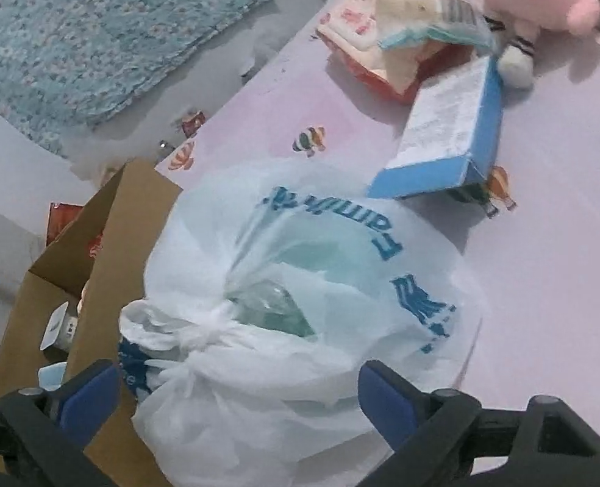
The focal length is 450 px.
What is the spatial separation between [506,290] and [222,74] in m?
1.849

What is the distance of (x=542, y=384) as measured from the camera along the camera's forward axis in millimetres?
188

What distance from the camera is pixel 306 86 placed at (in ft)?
1.704

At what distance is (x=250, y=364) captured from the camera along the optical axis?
0.736 ft

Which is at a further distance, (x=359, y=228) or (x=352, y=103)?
(x=352, y=103)

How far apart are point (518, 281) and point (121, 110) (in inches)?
78.60

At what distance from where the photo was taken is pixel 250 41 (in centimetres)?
179.1

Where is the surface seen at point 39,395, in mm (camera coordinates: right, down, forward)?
(-58, 35, 88)

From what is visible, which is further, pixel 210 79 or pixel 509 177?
pixel 210 79

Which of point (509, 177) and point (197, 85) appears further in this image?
point (197, 85)

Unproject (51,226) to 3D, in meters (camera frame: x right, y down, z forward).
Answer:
(-0.907, -0.072, 1.514)

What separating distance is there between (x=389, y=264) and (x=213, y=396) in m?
0.118

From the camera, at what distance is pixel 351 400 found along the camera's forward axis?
22.2 centimetres

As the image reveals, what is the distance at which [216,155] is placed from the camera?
1.979 ft

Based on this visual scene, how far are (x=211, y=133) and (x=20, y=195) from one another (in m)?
1.401

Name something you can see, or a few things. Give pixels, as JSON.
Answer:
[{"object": "blue carton", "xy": [450, 132]}]

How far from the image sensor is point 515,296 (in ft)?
0.731

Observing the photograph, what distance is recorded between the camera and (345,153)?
1.297ft
